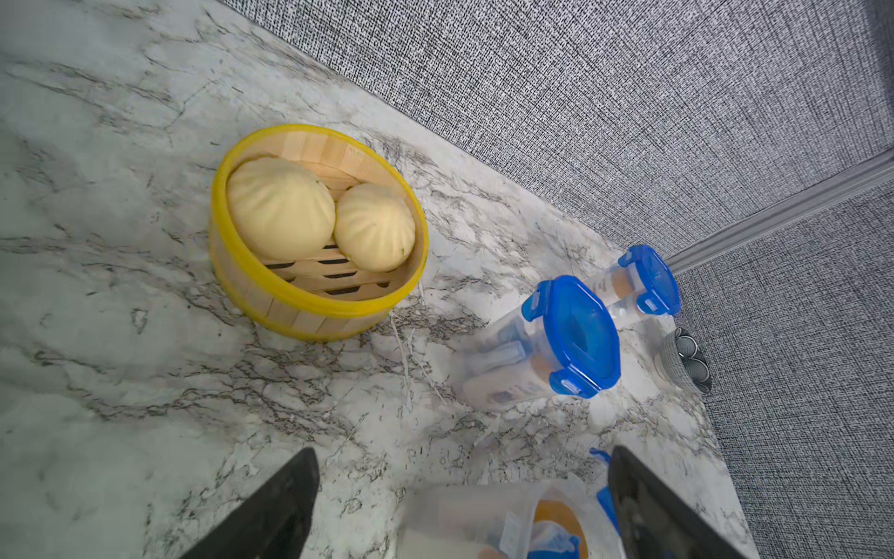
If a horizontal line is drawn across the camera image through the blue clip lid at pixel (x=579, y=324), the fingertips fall below it.
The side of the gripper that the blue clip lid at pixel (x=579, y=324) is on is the right.
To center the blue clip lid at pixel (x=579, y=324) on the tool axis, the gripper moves 9.1 centimetres right and 4.2 centimetres down.
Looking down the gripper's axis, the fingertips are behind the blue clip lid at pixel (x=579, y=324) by 13.3 centimetres.
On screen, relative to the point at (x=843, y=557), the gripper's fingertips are higher.
